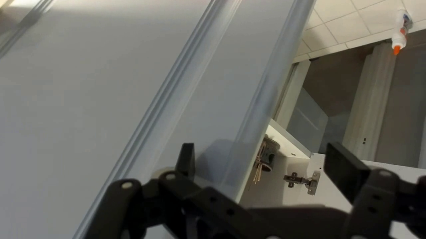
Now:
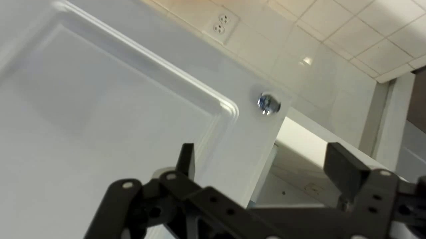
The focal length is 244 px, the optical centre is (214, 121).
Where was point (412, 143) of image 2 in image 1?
[302, 106]
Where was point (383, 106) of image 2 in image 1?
[287, 82]
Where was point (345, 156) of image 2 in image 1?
on the gripper
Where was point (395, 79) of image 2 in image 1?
[298, 63]
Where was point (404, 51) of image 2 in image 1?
[306, 46]
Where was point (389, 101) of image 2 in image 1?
[292, 79]
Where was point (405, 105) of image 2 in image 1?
[301, 83]
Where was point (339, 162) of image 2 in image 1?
on the gripper
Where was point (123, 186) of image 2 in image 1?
on the gripper
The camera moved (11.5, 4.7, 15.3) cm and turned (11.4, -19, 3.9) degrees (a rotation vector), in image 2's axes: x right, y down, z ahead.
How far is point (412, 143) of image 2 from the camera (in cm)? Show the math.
In image 1: (302, 106)
Lens distortion: small
Corrected for the turn = (302, 106) rotated by (-11.4, 19, -3.9) degrees = (412, 147)
Disparity in y = 147 - 143 = 4 px, too small to triangulate
Estimated depth ~ 205.7 cm
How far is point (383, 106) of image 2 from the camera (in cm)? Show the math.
In image 1: (287, 82)
Lens distortion: small
Corrected for the turn = (287, 82) rotated by (-11.4, 19, -3.9) degrees = (385, 120)
Disparity in y = 120 - 106 = 14 px
Pixels from centre = 120 - 121 = -1 px
Depth = (focal length * move down - pixels from centre * move ahead) / disparity = (244 * 4.7 - (-1) * 15.3) / 14 = (1146.8 - (-15.3)) / 14 = 1162.1 / 14 = 83.0 cm
